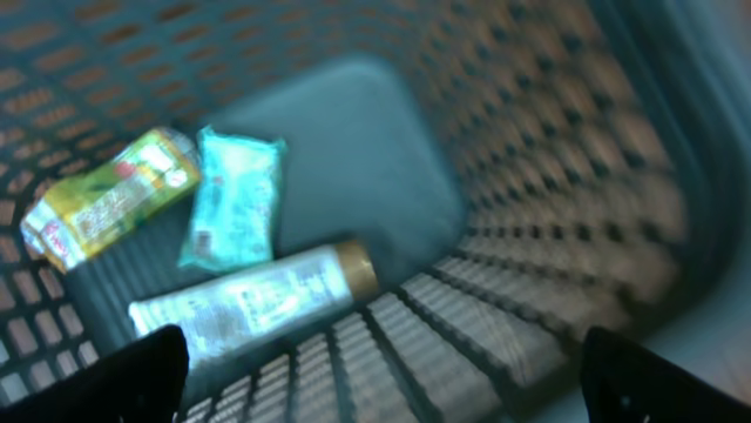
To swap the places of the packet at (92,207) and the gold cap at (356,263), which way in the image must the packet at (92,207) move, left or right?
Right.
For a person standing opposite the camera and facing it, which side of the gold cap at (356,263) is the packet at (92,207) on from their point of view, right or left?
Right.
